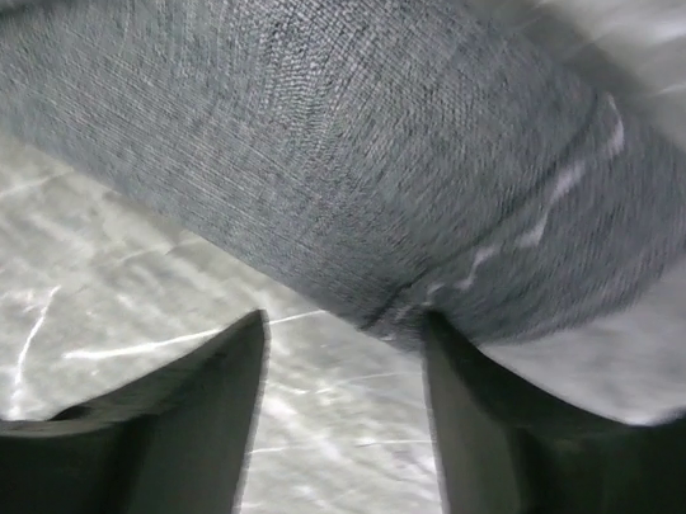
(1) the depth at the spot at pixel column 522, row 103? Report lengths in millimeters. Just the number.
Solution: 113
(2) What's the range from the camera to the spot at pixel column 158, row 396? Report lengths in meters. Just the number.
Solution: 0.085
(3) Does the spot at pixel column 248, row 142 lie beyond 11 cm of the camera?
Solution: Yes
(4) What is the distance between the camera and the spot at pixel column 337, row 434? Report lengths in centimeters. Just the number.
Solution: 21.8
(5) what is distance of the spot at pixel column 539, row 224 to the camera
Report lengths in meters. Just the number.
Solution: 0.128
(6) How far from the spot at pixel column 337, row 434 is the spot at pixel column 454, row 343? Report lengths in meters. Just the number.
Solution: 0.122
